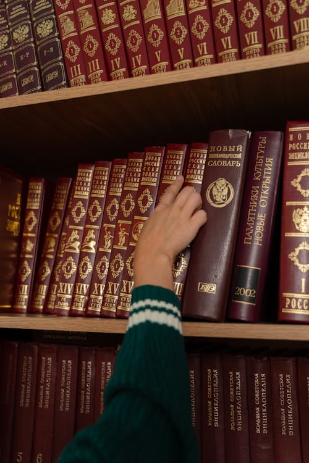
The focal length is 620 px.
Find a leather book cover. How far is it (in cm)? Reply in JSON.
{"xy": [217, 225], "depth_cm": 85.8}
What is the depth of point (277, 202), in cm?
85.9
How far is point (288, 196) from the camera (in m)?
0.837
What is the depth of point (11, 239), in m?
1.048
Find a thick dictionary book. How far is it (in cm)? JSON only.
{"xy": [255, 226], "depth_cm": 85.2}
